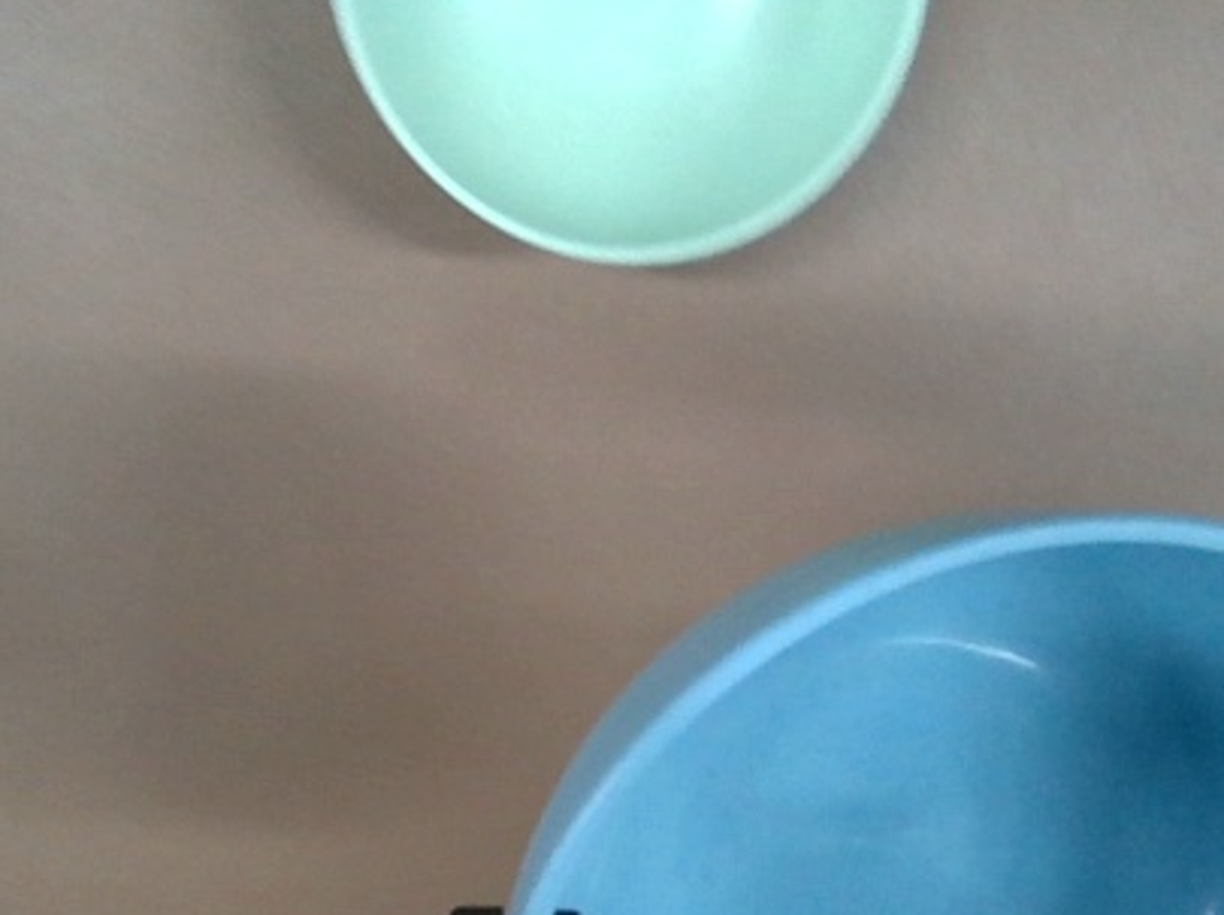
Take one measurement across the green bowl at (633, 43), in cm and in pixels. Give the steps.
Physical span ≈ 12.8 cm
Edges: (349, 52), (911, 52)
Span in the image = 911 - 349 = 562 px
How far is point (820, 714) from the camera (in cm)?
18.1
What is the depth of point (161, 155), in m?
0.31
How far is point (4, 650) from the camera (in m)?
0.34
